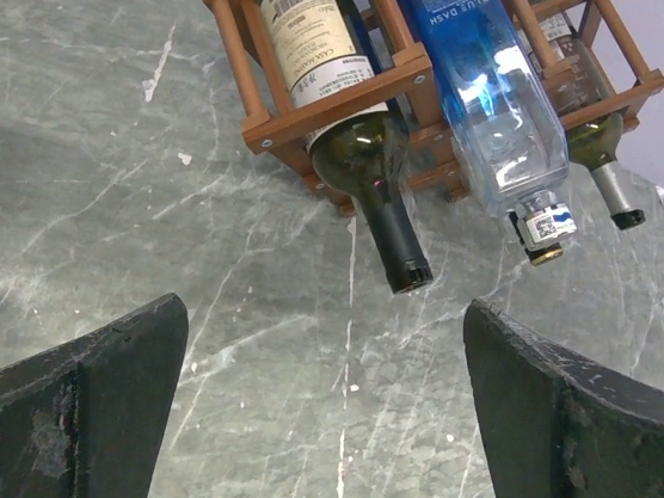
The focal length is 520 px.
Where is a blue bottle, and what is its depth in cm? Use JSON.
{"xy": [473, 63], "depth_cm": 35.2}
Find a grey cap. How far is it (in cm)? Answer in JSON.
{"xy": [614, 188], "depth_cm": 52.8}
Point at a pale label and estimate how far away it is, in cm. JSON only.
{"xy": [311, 35], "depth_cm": 36.1}
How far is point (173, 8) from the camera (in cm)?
53.4
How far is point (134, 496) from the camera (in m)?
0.112
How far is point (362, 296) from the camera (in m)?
0.510
